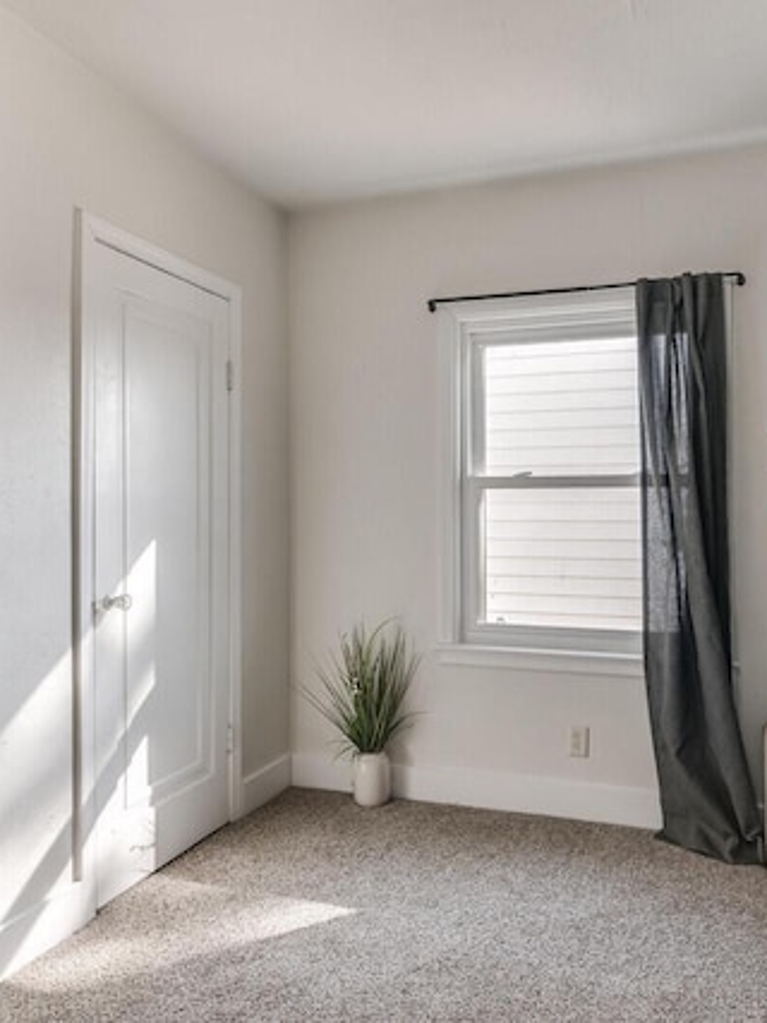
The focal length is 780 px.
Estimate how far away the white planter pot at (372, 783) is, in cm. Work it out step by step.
Edges: (372, 753), (372, 807)
Actual span: about 21.9 cm
Apparent span = 807 - 753 = 54 px
Distance from the camera = focal length * actual span / apparent span = 780 * 21.9 / 54 = 316.3 cm
